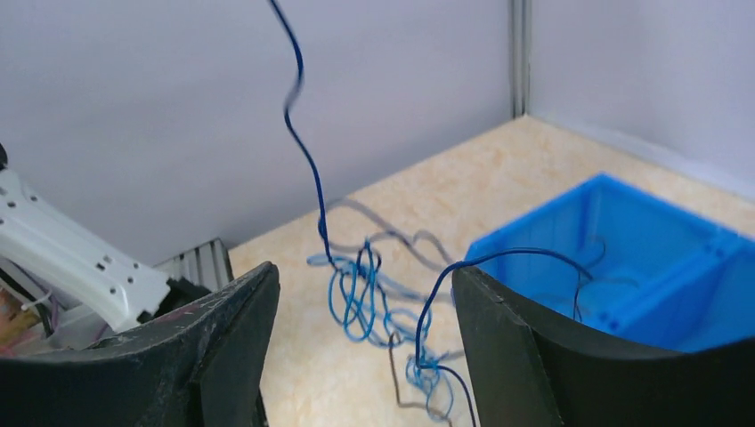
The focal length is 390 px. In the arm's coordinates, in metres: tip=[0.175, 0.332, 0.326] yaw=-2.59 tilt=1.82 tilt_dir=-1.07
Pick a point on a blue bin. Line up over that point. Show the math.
Blue bin: pixel (667, 297)
Where the gripper would land: below the picture
Error right in the picture ≈ 0.224 m
Error up in the picture ≈ 0.120 m
Picture right, in the arm's axes = (cos(yaw), sin(yaw)) = (cos(-2.59), sin(-2.59)) = (-0.852, -0.524)
Picture up, in the arm's axes = (-sin(yaw), cos(yaw)) = (0.524, -0.852)
Move = error right × picture right + error up × picture up = 0.224 × (-0.852, -0.524) + 0.120 × (0.524, -0.852) = (-0.128, -0.220) m
Target = tip + move = (0.175, 0.332) + (-0.128, -0.220) = (0.047, 0.112) m
Length of the move = √((-0.128)² + (-0.220)²) = 0.255 m
Lined up before moving (within 0.02 m)? 0.255 ≥ 0.02, so no
